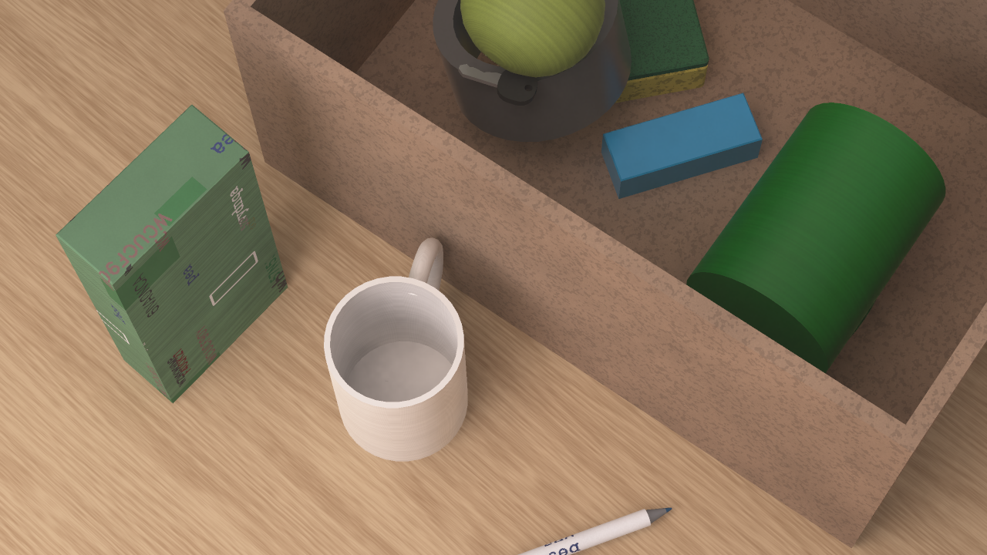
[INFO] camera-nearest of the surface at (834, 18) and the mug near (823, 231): mug near (823, 231)
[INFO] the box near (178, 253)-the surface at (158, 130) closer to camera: box near (178, 253)
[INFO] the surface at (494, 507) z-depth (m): 1.035
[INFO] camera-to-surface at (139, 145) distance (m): 1.114
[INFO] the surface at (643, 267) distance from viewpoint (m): 0.901
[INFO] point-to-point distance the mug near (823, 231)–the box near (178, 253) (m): 0.308
